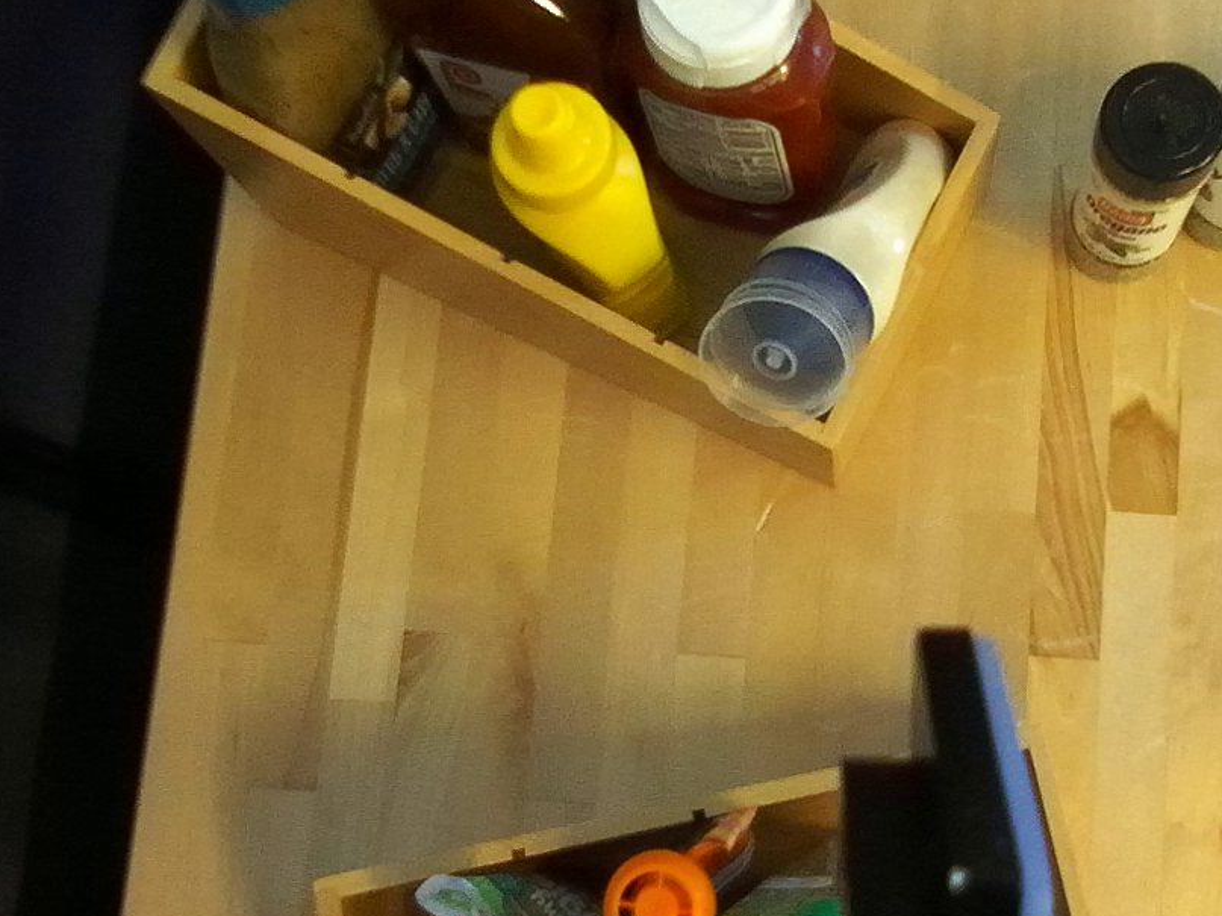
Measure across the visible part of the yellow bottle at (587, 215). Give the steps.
Real size: about 3.9 cm
Edge pixels: (552, 245), (641, 172)
Size in pixels = sqrt((641 - 552)^2 + (245 - 172)^2) = 115 px
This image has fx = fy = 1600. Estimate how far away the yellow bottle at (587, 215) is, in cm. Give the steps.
Distance from the camera = focal length * real size / size in pixels = 1600 * 3.9 / 115 = 54.3 cm
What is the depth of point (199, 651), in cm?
65.3
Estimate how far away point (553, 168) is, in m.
0.519
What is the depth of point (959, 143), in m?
0.619
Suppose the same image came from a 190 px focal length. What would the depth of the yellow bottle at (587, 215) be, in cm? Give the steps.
Distance from the camera = focal length * real size / size in pixels = 190 * 3.9 / 115 = 6.4 cm
